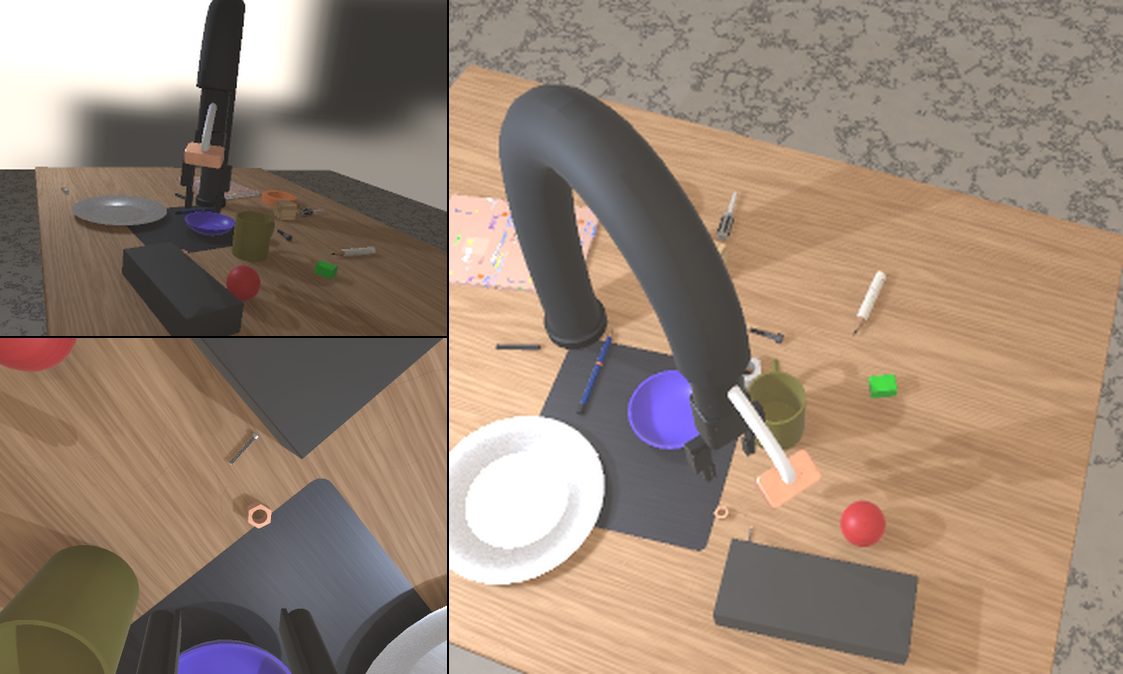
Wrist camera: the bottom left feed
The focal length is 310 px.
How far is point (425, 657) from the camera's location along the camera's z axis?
0.283 metres

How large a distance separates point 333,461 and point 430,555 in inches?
4.46

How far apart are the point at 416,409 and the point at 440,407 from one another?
17 mm

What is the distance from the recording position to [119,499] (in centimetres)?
22.1

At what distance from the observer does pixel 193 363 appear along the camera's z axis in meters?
0.194

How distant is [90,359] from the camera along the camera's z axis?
18.9cm

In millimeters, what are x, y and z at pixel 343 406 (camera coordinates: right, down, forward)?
(61, -51, 163)

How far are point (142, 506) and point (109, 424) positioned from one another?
60 mm

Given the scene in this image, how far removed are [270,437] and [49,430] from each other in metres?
0.147

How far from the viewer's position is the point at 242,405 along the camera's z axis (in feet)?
0.670

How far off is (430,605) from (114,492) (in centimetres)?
27.1

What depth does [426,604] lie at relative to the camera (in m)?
0.269

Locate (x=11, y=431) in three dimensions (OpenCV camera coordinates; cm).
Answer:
(-14.1, -4.9, 20.0)

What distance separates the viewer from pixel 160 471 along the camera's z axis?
216 mm

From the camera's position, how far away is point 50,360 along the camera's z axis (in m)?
0.158

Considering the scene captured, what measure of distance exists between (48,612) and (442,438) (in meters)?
0.269

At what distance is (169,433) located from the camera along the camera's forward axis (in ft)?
0.680

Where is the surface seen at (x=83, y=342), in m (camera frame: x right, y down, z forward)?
(-0.085, -0.099, 0.186)
